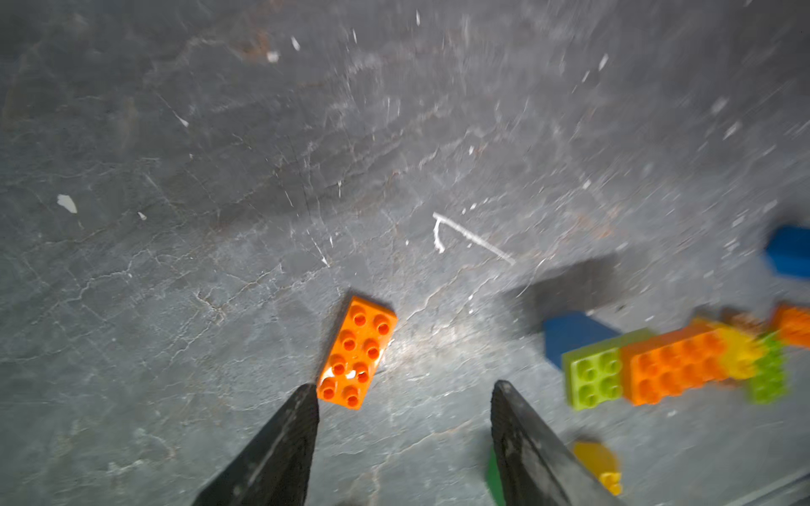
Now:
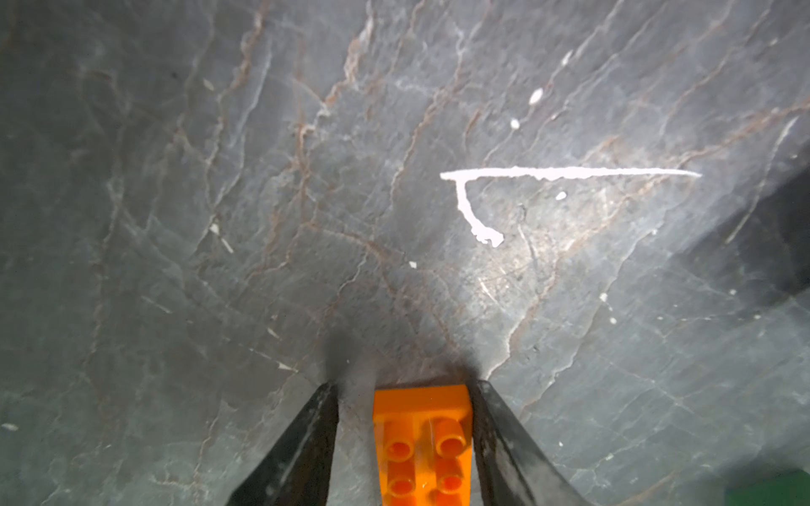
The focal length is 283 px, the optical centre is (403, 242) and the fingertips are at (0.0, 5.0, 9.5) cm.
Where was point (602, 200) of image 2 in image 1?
[481, 255]
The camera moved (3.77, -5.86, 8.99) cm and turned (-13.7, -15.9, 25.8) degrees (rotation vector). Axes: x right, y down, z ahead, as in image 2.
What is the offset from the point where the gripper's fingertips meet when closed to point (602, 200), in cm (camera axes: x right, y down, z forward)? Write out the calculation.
In image 1: (481, 255)
Lens distortion: small
Corrected for the turn = (481, 255) rotated by (13.7, 15.9, -25.8) degrees = (558, 125)
Disparity in y = 125 - 200 = -75 px
Pixels from centre = 125 - 242 = -117 px
Depth = (focal length · move down - pixels from centre · move ahead) / disparity = (283 · (-5.86) - (-117) · 8.99) / (-75) = (-1658.38 - (-1051.83)) / (-75) = -606.55 / (-75) = 8.1 cm
Right of the camera = (x - centre x) · depth / focal length = (602 - 403) · 8.1 / 283 = 5.7 cm
Down from the camera = (y - centre y) · depth / focal length = (200 - 242) · 8.1 / 283 = -1.2 cm
From the fingertips = (right, down, depth) - fingertips = (5.7, -1.2, 8.1) - (0.0, 5.0, 9.5) = (5.7, -6.2, -1.4) cm
Between the fingers? no
